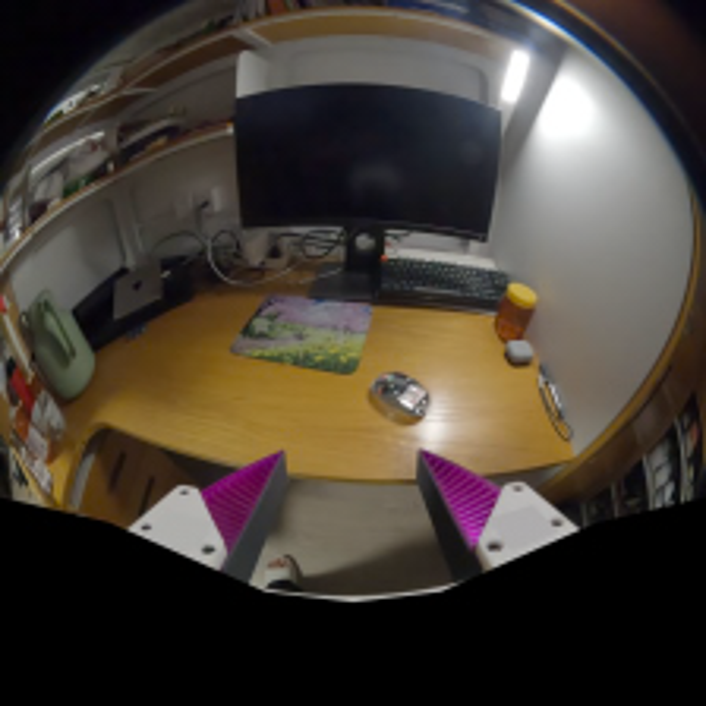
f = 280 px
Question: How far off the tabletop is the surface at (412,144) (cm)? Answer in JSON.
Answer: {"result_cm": 37.0}

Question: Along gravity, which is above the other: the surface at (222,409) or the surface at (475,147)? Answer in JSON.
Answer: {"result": "surface at (475,147)"}

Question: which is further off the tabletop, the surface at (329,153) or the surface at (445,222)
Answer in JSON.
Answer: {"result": "surface at (329,153)"}

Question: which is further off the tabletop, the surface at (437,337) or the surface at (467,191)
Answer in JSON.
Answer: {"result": "surface at (467,191)"}

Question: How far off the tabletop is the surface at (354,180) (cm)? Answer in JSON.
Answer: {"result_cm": 28.1}

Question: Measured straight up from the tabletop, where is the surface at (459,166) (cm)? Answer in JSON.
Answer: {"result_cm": 33.9}

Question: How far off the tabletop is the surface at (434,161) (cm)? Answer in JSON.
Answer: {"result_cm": 34.0}

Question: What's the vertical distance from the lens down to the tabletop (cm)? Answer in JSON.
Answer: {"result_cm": 37.5}

